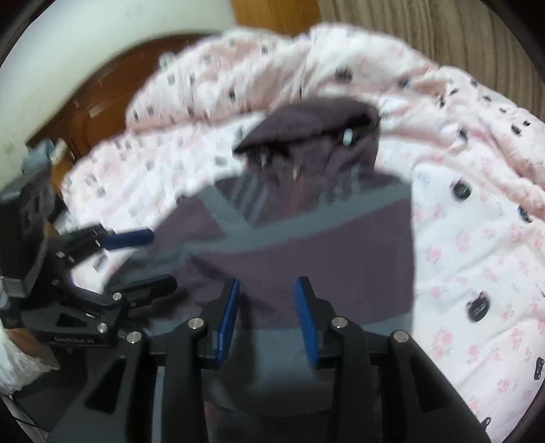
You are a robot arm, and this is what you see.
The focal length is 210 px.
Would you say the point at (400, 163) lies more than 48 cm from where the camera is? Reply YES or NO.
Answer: NO
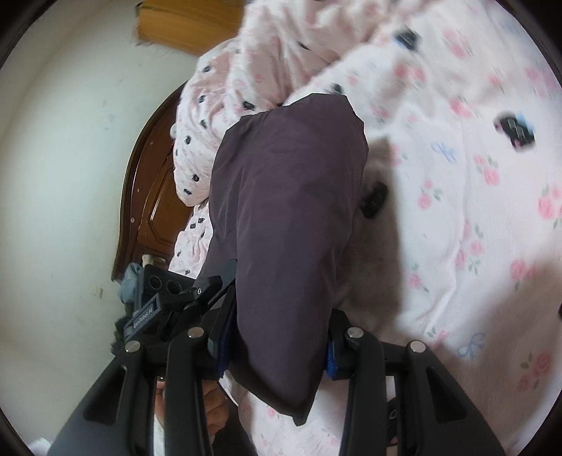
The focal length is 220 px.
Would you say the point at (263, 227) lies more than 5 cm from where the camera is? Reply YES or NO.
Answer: YES
